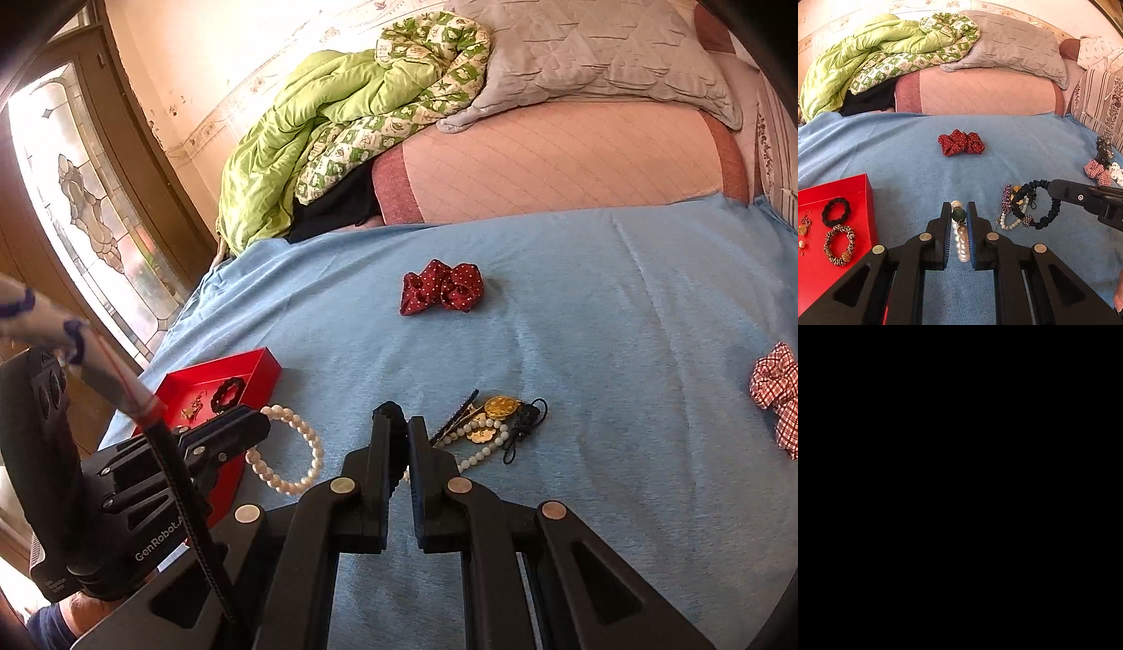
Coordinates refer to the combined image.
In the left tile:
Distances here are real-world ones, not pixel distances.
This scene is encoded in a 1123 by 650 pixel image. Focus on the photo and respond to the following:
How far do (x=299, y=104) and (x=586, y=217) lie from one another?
60.5 cm

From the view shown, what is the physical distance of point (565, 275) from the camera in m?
0.292

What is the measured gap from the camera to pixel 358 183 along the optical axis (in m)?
0.590

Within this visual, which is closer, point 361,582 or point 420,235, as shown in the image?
point 361,582

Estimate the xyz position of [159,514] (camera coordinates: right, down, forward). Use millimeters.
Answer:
(-93, 68, 80)

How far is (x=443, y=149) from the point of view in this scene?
45.8 cm

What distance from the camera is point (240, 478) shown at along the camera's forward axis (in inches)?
9.79

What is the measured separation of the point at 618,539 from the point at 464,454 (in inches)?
4.83

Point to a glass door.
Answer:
(85, 201)

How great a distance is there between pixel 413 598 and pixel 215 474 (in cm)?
13.2

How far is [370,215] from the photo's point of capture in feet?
2.106

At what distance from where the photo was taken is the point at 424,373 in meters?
0.269

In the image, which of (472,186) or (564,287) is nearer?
(564,287)

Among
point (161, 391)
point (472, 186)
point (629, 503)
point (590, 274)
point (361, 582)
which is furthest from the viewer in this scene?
point (472, 186)

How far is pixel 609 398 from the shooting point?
0.180 metres

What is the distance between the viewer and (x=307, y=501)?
69 millimetres

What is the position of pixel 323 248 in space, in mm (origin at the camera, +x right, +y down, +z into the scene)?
(-140, -188, 570)

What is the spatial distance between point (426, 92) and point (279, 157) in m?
0.373
